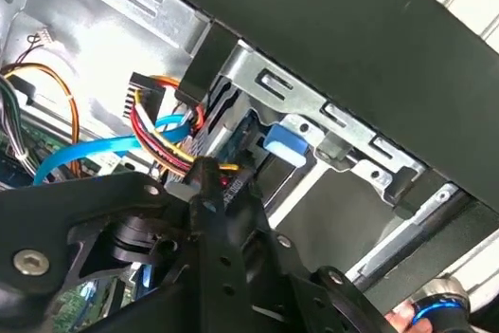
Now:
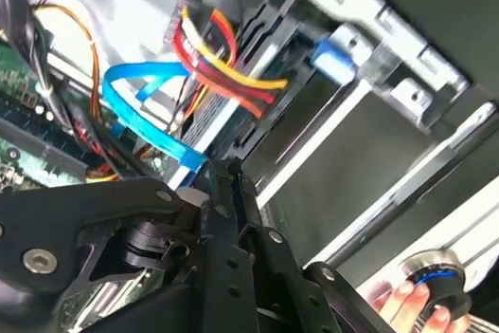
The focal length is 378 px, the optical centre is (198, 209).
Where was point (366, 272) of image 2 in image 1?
out of view
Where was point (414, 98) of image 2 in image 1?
[374, 175]
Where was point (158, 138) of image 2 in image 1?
hidden
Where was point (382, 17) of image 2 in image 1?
[327, 109]
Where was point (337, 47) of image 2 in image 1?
[289, 130]
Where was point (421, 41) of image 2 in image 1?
[370, 131]
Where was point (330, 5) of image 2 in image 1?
[272, 100]
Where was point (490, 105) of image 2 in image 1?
[450, 186]
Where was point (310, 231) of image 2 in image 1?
hidden
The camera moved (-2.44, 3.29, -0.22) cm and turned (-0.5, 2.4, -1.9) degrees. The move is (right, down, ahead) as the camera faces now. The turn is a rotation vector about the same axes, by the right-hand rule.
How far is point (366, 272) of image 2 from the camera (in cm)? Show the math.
Match in image 1: out of view, so can't triangulate
Depth ≈ 18.4 cm
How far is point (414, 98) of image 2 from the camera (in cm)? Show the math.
Match in image 1: (374, 175)
Lens distortion: small
Corrected for the turn = (374, 175) rotated by (0.5, -2.4, 1.9) degrees = (356, 178)
Disparity in y = 178 - 98 = 80 px
Pixels from centre = 178 - 209 = -31 px
Depth = (focal length · move down - pixels from centre · move ahead) / disparity = (378 · 3.29 - (-31) · (-0.22)) / 80 = (1243.62 - 6.82) / 80 = 1236.8 / 80 = 15.5 cm
